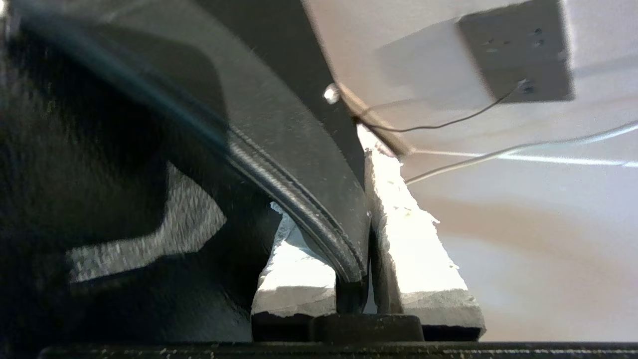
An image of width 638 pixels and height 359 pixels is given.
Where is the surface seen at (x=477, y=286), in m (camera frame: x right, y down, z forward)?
(0.297, 0.197, 0.607)

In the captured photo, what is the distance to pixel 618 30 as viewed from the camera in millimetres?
281

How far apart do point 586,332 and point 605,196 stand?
220 millimetres

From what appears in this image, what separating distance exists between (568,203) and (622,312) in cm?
17.8

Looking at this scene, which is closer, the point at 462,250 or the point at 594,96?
the point at 594,96

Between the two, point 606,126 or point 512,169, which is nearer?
point 606,126

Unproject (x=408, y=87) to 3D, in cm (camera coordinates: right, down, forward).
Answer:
(12.6, -13.5, 45.7)

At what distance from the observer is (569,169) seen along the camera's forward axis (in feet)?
1.854

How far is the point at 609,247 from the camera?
20.07 inches

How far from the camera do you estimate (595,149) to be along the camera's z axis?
489 millimetres

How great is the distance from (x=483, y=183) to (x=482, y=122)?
204 mm

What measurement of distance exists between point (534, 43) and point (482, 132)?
0.231 m

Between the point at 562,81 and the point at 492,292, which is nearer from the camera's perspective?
the point at 562,81

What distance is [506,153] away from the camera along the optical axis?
592 millimetres

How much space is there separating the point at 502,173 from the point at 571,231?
0.155 metres

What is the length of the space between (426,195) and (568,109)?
35.1cm

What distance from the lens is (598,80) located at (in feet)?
1.131

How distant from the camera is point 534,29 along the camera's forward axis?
300 millimetres

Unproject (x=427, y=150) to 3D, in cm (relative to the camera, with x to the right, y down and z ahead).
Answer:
(22.3, -6.5, 66.7)

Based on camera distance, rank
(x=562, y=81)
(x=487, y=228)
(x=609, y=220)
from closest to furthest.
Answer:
(x=562, y=81), (x=609, y=220), (x=487, y=228)

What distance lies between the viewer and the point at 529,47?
1.055ft

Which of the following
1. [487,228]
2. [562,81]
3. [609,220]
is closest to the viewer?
[562,81]

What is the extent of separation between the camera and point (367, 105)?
548mm
